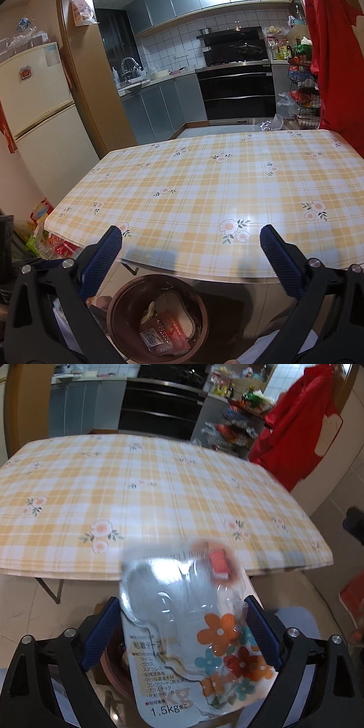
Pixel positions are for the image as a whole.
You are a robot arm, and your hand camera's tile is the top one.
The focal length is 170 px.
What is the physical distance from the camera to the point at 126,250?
35.8 centimetres

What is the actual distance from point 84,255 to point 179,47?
290.5 centimetres

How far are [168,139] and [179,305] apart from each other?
1.796 metres

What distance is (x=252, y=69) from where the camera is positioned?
4.910ft

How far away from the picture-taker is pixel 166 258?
0.319 metres

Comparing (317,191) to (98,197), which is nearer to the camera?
(317,191)

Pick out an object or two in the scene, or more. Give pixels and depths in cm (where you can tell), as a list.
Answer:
- red garment (339,70)
- yellow checked cloth (247,182): 42.7 cm
- pink packet (169,333)

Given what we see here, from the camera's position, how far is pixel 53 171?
81.3cm

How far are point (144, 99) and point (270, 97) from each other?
1396 mm

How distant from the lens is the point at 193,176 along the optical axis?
51.6cm

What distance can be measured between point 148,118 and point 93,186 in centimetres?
115.1

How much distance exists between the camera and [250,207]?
1.180 feet

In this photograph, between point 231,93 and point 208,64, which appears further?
point 208,64

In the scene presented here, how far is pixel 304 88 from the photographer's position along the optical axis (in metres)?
0.994

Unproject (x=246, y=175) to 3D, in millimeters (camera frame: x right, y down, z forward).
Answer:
(177, -18, 450)

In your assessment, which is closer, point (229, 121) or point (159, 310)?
point (159, 310)

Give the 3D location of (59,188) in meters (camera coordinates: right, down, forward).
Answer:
(-0.752, 0.043, 0.858)

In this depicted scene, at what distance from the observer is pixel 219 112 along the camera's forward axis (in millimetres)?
2030
